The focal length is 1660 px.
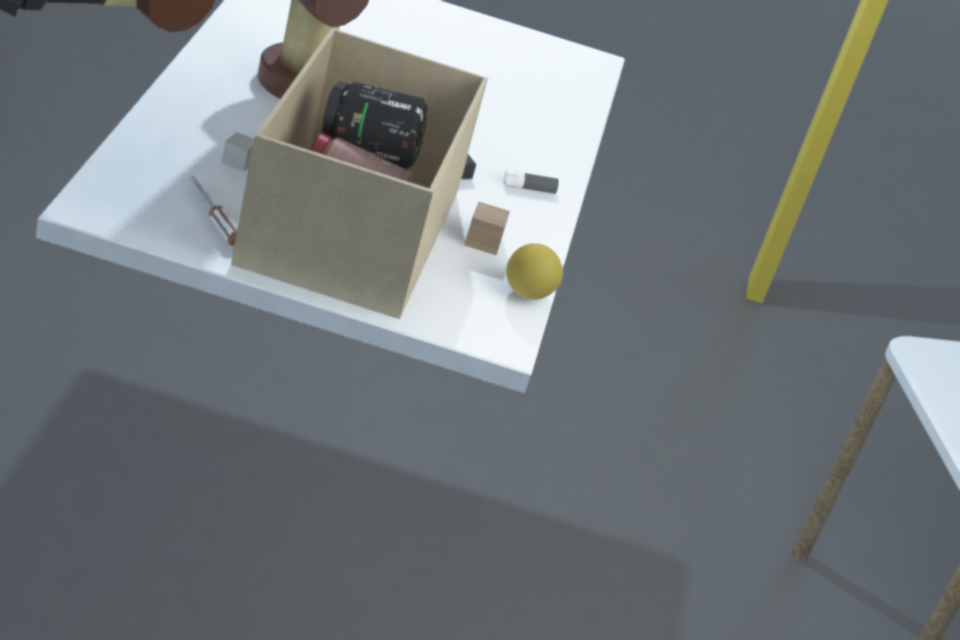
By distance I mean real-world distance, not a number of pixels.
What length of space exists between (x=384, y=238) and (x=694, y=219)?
1.974 metres

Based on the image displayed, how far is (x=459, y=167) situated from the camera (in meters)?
2.007

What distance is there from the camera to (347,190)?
1784 mm

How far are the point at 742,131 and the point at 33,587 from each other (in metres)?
2.312

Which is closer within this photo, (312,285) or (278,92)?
(312,285)

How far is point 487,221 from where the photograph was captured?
6.537 ft

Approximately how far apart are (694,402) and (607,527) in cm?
44.1

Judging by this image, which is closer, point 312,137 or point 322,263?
point 322,263

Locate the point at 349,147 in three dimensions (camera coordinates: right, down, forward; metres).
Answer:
(-0.148, -0.196, 1.887)

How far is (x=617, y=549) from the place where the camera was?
2740mm

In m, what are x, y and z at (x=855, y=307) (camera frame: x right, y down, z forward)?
(0.801, -0.027, 3.549)

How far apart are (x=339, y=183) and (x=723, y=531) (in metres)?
1.306

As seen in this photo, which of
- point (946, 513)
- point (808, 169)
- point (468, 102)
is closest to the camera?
point (468, 102)

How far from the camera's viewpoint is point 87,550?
2456 mm

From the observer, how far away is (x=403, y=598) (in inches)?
99.69

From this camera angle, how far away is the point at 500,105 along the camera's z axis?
2331mm

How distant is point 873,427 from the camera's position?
3203 mm
